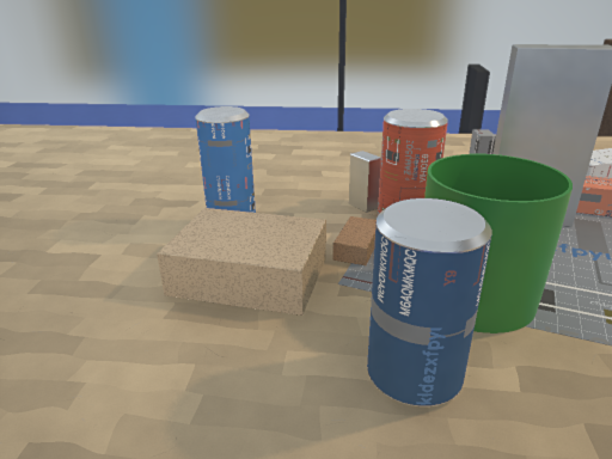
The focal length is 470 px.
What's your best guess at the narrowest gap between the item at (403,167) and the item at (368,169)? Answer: 0.9 cm
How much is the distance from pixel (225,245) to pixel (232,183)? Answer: 9.2 cm
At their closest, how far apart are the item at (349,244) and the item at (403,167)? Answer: 2.2 cm
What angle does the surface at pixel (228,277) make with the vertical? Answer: 0 deg
